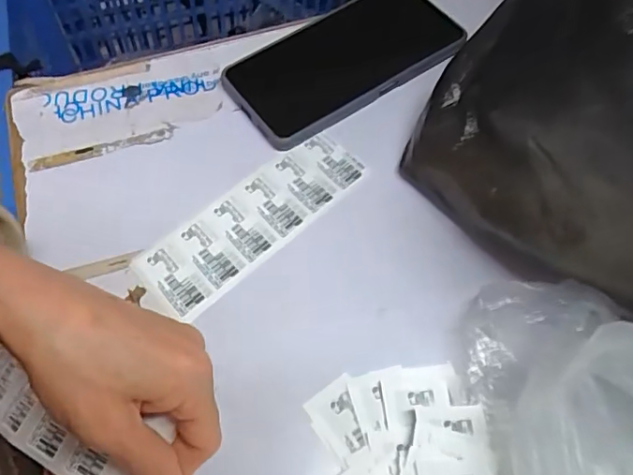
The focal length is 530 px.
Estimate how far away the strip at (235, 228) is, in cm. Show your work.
Edges: (141, 305), (339, 144)
Actual size ≈ 15.9 cm
Apparent size = √((339 − 141)² + (305 − 144)²) = 255 px
Distance = focal length × actual size / apparent size = 530 × 15.9 / 255 = 33.0 cm
